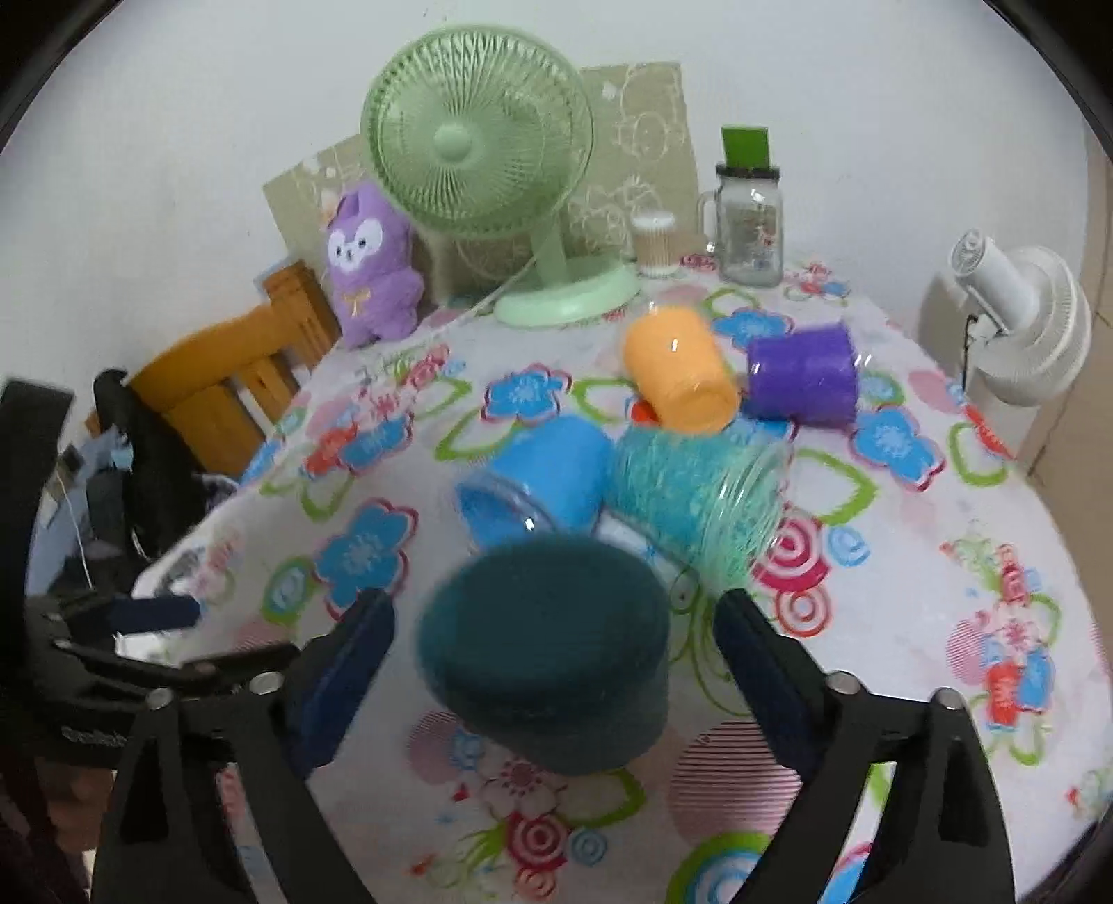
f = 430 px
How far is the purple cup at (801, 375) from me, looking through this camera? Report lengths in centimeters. 22.8 centimeters
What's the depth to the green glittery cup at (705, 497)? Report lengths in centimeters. 16.7 centimeters
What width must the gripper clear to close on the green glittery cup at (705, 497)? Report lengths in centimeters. 5.9 centimeters
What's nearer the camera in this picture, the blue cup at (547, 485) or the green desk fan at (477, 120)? the blue cup
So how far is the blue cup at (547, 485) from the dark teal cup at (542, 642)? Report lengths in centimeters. 10.4 centimeters
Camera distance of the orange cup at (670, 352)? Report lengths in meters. 0.256 meters
